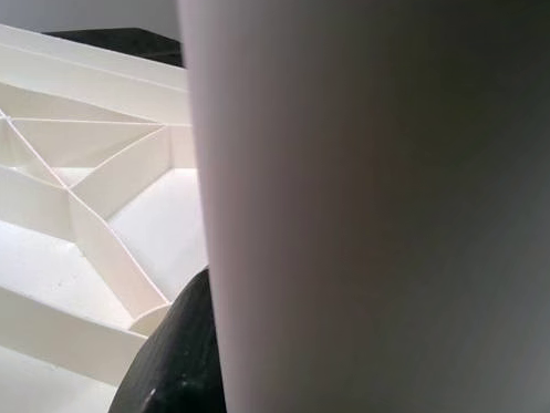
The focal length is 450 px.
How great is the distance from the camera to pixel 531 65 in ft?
0.12

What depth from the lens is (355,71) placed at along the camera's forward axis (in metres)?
0.04

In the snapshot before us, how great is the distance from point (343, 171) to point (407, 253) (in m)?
0.01

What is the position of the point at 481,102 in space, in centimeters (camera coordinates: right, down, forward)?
(1.8, -0.9, 3.9)

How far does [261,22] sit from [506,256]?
35 mm

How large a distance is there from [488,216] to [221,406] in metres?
0.04

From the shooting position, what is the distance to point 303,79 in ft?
0.14

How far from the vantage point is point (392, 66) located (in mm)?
39

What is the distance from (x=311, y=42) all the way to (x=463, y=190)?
2.0 cm

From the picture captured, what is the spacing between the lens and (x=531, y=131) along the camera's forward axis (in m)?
0.04

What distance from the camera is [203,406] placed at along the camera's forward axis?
2.30 inches

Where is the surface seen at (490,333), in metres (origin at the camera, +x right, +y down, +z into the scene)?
(0.026, 0.015, 0.051)

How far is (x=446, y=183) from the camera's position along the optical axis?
43mm

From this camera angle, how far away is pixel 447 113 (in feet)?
0.13

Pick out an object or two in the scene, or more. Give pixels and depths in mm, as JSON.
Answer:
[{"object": "white leg", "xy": [410, 218], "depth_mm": 45}]
